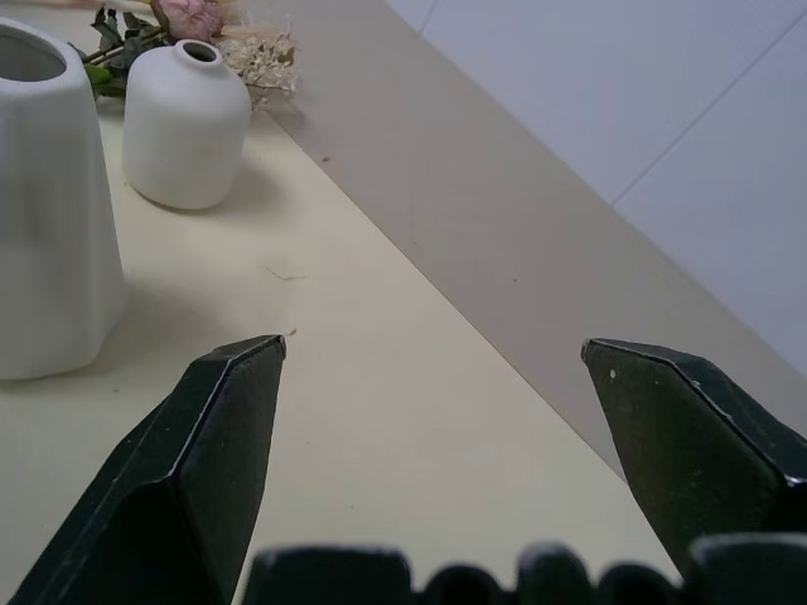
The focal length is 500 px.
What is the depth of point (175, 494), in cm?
5.8
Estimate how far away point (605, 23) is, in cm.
57.3
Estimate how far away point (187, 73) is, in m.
0.30
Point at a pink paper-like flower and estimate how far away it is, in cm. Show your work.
Location: (189, 19)
Edges: (158, 21), (222, 21)
Size in pixels = 222 - 158 = 64 px
Actual size ~ 4.8 cm
Depth = focal length * actual size / size in pixels = 500 * 4.8 / 64 = 37.5 cm
